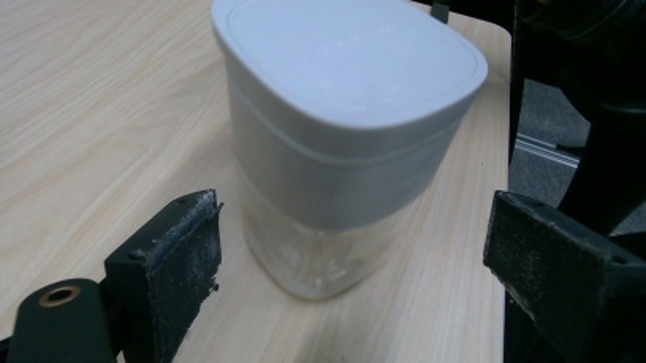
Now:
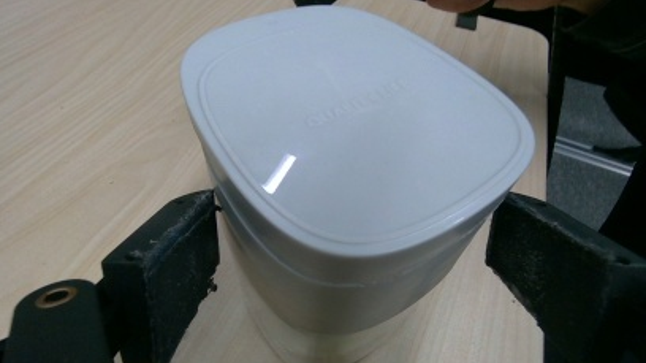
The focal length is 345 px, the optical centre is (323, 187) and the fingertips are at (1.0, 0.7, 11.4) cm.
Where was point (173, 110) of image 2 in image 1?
[171, 84]
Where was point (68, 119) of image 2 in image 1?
[71, 90]
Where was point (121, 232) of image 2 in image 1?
[128, 187]
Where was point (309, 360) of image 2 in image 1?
[310, 275]
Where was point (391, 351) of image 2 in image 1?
[377, 282]
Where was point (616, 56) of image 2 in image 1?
[569, 43]
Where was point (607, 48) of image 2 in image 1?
[561, 36]
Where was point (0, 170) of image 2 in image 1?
[6, 134]
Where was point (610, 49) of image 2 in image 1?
[563, 37]
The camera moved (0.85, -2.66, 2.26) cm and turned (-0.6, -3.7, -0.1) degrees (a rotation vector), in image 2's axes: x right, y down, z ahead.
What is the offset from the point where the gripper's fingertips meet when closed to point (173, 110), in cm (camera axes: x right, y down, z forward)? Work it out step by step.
Same point in image 1: (171, 84)
Lens distortion: small
Corrected for the turn = (171, 84) rotated by (0.6, 3.7, 0.1) degrees = (197, 83)
Parallax in y = 83 - 110 = -27 px
Pixels from centre = 83 - 187 = -104 px
Depth = (focal length * move down - pixels from centre * move ahead) / parallax = (345 * (-2.66) - (-104) * 2.26) / (-27) = (-917.7 - (-235.04)) / (-27) = -682.66 / (-27) = 25.3 cm
Right of the camera = (x - centre x) * depth / focal length = (173 - 323) * 25.3 / 345 = -11.0 cm
Down from the camera = (y - centre y) * depth / focal length = (110 - 187) * 25.3 / 345 = -5.6 cm
Offset = (right, down, depth) - fingertips = (-11.0, -5.6, 25.3) - (1.0, 0.7, 11.4) = (-12.0, -6.3, 13.9) cm
Is that point where the fingertips would close? no
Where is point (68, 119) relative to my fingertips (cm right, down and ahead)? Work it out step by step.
Same point in image 1: (71, 90)
Lens distortion: small
Corrected for the turn = (71, 90) rotated by (0.6, 3.7, 0.1) degrees = (103, 90)
Parallax in x = 103 - 68 = 35 px
Pixels from centre = 103 - 323 = -220 px
Depth = (focal length * move right - pixels from centre * move ahead) / parallax = (345 * 0.85 - (-220) * 2.26) / 35 = (293.25 - (-497.2)) / 35 = 790.45 / 35 = 22.6 cm
Right of the camera ≈ -16.9 cm
Down from the camera ≈ -4.5 cm
Offset = (right, down, depth) - fingertips = (-16.9, -4.5, 22.6) - (1.0, 0.7, 11.4) = (-17.9, -5.2, 11.2) cm
Is that point where the fingertips would close? no
